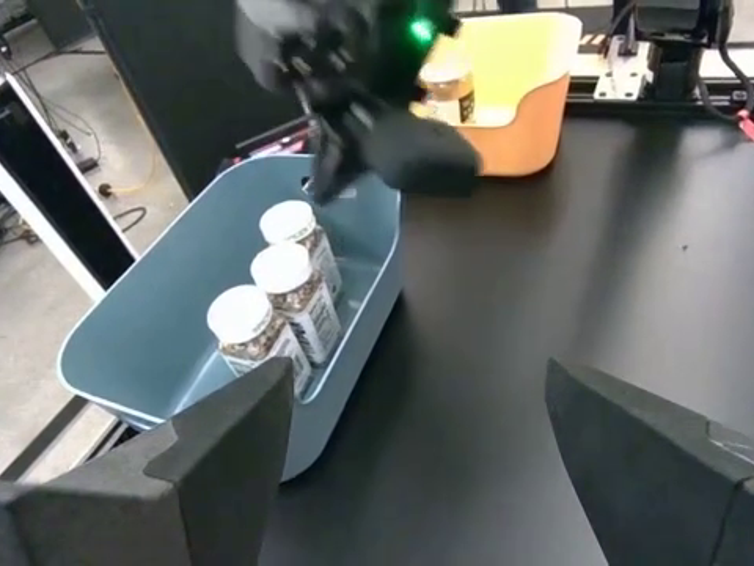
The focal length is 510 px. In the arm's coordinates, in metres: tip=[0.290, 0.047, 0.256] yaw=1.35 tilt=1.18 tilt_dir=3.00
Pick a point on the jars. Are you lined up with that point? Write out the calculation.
Jars: pixel (285, 283)
Going straight down, the gripper lands: below the image
Error right in the image ~ -0.107 m
Error up in the image ~ 0.213 m
Image right, in the arm's axes = (cos(yaw), sin(yaw)) = (cos(1.35), sin(1.35)) = (0.219, 0.976)
Image up, in the arm's axes = (-sin(yaw), cos(yaw)) = (-0.976, 0.219)
Move = error right * image right + error up * image up = -0.107 * (0.219, 0.976) + 0.213 * (-0.976, 0.219) = (-0.231, -0.058) m
New position = tip + move = (0.290, 0.047) + (-0.231, -0.058) = (0.059, -0.011) m
Length of the move = sqrt((-0.231)**2 + (-0.058)**2) = 0.238 m
Lined up (within 0.02 m)? 0.238 >= 0.02, so no
